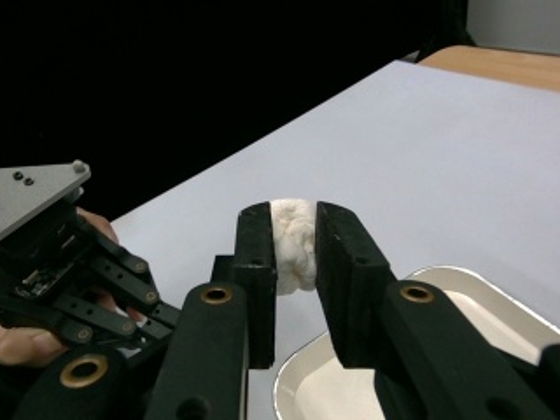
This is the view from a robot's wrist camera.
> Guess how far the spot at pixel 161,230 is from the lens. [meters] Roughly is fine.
0.45m.
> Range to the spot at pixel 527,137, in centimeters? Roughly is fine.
35cm.
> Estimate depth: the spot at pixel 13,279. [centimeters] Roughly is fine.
20cm.
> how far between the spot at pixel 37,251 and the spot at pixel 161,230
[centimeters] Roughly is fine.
26cm.
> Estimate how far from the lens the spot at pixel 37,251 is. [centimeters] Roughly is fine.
19cm.
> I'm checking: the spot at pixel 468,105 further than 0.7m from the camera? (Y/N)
N.
